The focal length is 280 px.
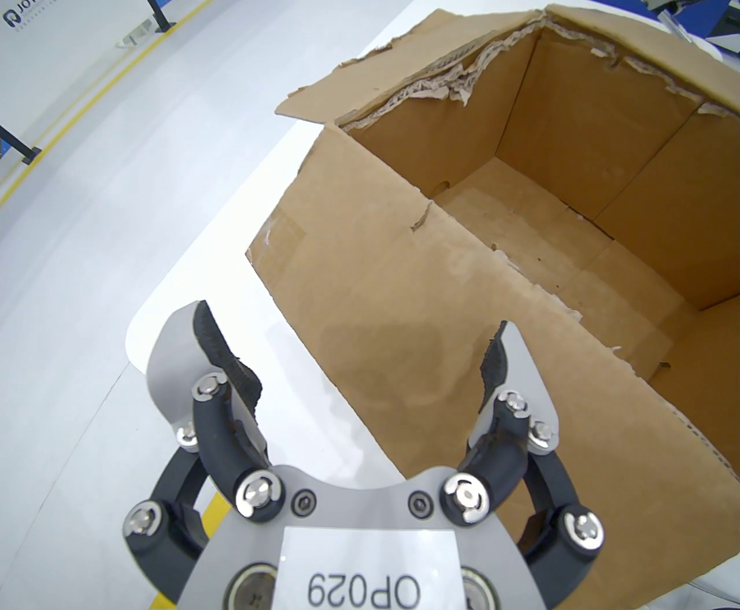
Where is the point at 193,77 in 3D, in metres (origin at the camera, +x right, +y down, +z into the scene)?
(-1.075, -1.519, 1.688)

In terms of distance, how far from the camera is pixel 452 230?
0.14 meters

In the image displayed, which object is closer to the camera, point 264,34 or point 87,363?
point 87,363

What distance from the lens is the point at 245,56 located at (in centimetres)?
168.0

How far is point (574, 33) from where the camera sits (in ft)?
0.71

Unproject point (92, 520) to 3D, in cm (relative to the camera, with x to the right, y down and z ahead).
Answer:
(-89.5, 70.5, 83.2)

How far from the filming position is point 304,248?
7.15 inches

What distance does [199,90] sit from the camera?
63.61 inches

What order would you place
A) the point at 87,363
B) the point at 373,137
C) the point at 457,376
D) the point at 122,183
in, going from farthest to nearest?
the point at 122,183 → the point at 87,363 → the point at 373,137 → the point at 457,376

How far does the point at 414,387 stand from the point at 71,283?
174.9cm

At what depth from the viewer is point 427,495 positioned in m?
0.06

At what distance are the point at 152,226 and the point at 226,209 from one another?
119.7 cm

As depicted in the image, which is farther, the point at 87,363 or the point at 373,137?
the point at 87,363

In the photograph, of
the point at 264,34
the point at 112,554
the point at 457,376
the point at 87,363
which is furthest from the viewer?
the point at 264,34

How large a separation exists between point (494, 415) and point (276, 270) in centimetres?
16.7

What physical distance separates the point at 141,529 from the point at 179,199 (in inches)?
62.57

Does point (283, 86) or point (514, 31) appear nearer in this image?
point (514, 31)

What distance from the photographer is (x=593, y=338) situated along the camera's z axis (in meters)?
0.10

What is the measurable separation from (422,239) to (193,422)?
129 mm

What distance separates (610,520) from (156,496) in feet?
0.52

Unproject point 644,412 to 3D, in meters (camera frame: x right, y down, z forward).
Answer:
(0.107, 0.038, 0.095)

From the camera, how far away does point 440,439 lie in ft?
0.41

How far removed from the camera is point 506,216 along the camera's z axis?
0.32 meters
